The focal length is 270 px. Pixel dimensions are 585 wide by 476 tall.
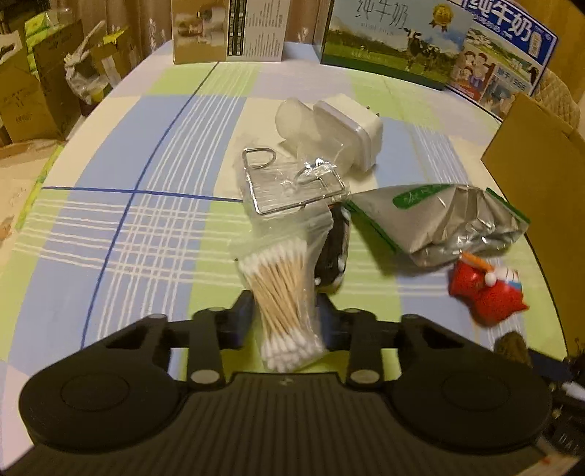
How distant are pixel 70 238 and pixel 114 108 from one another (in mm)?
202

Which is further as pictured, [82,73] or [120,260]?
[82,73]

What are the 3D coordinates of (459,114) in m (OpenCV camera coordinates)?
(0.318, -0.217, 0.394)

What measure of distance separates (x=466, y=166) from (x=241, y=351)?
1.119ft

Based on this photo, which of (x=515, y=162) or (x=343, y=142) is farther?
(x=515, y=162)

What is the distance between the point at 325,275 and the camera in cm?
16.1

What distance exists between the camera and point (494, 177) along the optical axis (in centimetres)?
29.2

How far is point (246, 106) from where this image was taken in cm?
29.9

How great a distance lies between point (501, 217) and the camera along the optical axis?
19.7cm

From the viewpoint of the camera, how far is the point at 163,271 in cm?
17.4

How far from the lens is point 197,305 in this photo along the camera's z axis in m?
0.164

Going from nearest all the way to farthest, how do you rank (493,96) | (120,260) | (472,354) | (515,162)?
1. (472,354)
2. (120,260)
3. (515,162)
4. (493,96)

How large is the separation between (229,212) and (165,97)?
0.704 feet

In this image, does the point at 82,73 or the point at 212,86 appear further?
the point at 82,73

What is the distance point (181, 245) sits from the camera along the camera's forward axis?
18.7 centimetres

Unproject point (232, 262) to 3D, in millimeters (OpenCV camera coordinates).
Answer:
(-37, 20, 185)

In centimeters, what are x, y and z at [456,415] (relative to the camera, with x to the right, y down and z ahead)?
(3.6, 3.9, 4.0)

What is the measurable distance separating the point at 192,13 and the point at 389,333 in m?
0.449

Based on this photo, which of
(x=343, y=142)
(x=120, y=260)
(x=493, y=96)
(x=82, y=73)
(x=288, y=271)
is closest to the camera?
(x=288, y=271)

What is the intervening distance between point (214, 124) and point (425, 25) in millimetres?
411

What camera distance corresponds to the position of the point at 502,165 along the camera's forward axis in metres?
0.275

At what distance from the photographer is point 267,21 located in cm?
32.7

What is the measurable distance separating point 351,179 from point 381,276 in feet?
0.321
